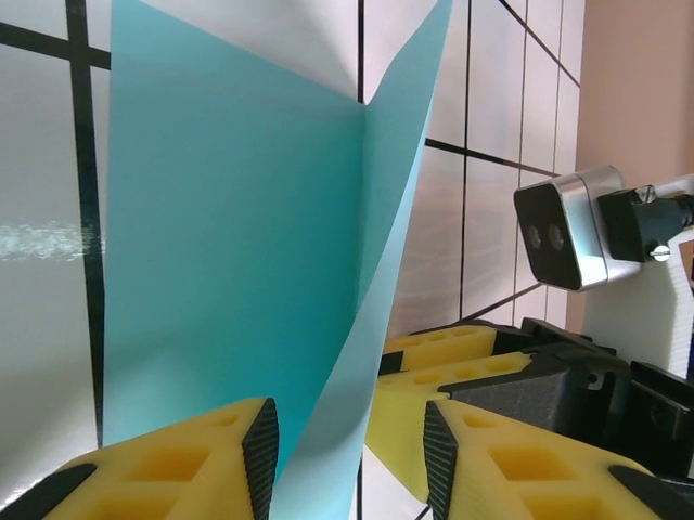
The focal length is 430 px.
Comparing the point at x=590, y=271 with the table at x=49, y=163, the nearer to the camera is the table at x=49, y=163.
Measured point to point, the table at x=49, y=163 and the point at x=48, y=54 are 22 mm apart.
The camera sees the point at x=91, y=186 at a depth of 95 mm.
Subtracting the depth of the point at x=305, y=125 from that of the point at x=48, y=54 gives -58 mm.
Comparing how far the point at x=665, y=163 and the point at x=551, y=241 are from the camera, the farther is the point at x=665, y=163.
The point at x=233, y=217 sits 125 mm from the camera.
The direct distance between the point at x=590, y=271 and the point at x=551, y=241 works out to 19 mm.
